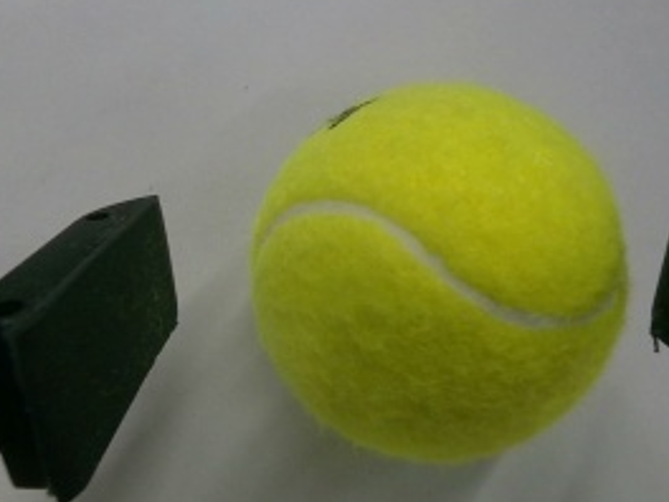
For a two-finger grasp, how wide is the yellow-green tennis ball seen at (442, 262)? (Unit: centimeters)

5.7 cm or so.

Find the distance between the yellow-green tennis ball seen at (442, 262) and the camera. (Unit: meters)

0.072 m, roughly.

